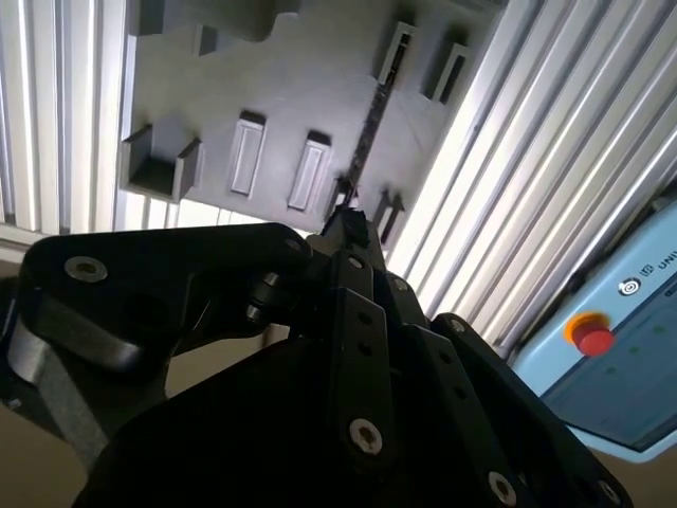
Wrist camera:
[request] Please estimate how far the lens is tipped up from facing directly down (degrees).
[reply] 32
